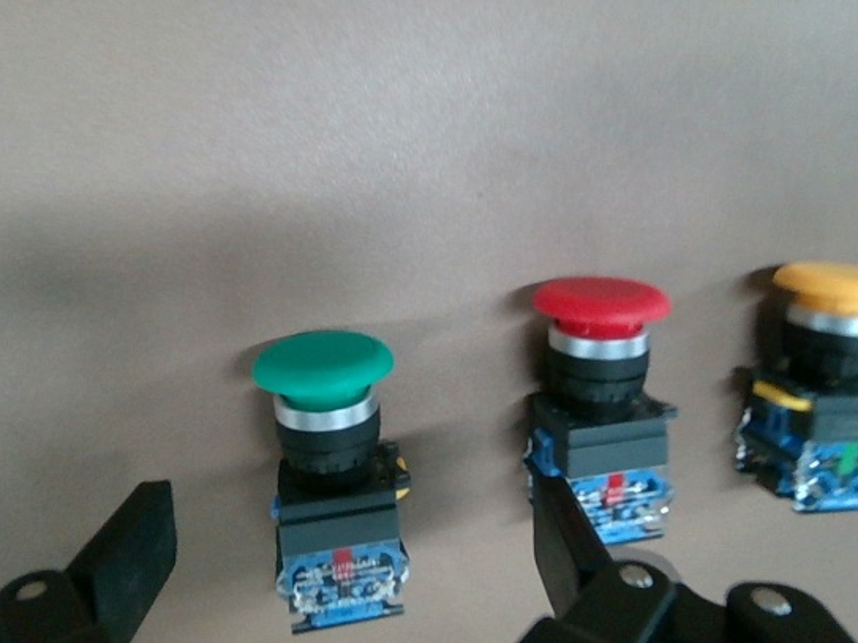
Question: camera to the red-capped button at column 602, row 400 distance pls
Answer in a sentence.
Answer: The red-capped button at column 602, row 400 sits about 17.4 cm away.

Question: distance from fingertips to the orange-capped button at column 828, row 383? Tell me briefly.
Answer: 15.3 cm away.

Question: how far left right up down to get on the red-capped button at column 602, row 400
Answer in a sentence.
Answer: Move 7.0 cm right and 2.0 cm up to align with the red-capped button at column 602, row 400.

